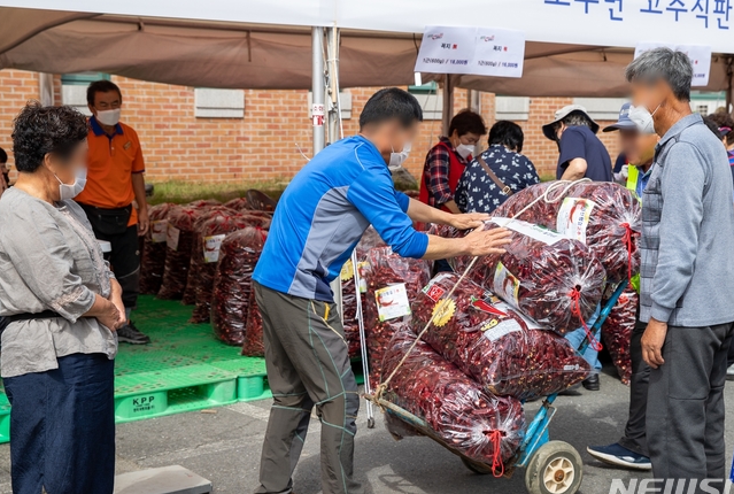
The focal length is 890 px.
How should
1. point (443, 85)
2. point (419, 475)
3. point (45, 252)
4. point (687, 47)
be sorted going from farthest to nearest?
1. point (443, 85)
2. point (687, 47)
3. point (419, 475)
4. point (45, 252)

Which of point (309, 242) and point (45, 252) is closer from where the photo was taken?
point (45, 252)

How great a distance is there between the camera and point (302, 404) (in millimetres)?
3932

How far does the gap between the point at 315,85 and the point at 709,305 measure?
2.67m

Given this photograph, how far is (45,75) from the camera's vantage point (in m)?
10.7

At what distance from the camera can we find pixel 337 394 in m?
3.68

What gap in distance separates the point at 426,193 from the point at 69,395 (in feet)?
14.3

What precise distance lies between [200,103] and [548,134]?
24.5 ft

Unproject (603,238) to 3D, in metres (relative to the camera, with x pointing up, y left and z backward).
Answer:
(0.04, -1.03, -3.86)

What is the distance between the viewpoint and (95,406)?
310cm

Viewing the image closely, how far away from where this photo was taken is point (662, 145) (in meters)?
3.31

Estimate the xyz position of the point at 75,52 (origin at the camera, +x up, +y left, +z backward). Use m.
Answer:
(1.76, 2.63, -8.02)

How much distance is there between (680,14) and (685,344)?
365 cm

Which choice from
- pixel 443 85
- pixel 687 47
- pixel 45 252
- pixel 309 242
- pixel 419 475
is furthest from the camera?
pixel 443 85

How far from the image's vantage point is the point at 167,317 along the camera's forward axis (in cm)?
748

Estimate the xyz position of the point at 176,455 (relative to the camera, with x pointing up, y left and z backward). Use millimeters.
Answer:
(-1102, 1008, -4706)

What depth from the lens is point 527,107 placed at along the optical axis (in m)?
16.1

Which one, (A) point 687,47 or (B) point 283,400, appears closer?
(B) point 283,400

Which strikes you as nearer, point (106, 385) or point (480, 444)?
point (106, 385)

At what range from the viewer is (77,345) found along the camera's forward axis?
3.00 m

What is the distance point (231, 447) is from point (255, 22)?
2.29m

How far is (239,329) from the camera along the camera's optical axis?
6412mm

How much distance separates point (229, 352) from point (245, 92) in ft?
25.4
